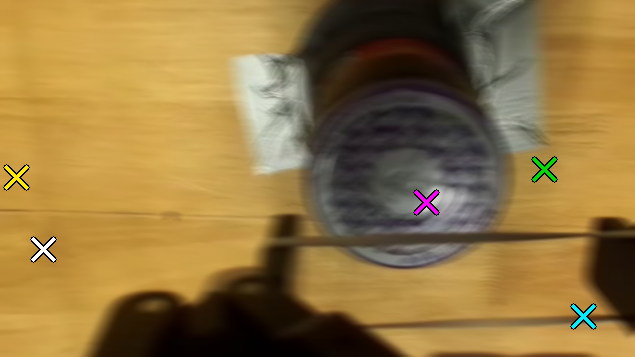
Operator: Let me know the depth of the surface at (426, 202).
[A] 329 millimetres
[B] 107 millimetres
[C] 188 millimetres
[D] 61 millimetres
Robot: [C] 188 millimetres
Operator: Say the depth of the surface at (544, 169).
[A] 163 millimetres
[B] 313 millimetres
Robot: [B] 313 millimetres
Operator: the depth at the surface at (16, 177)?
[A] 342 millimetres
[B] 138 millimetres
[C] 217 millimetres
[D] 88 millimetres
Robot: [A] 342 millimetres
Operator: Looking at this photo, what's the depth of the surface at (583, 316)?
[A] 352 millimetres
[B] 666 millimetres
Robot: [A] 352 millimetres
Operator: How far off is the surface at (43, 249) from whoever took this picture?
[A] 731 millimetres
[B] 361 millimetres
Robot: [B] 361 millimetres
